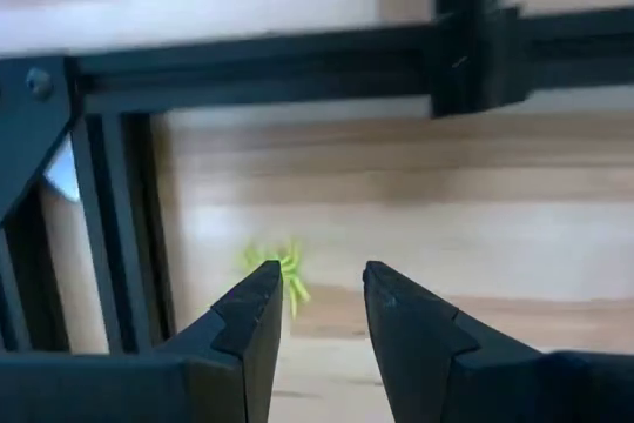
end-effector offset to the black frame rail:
left 0.107 m, up 0.046 m, forward 0.033 m
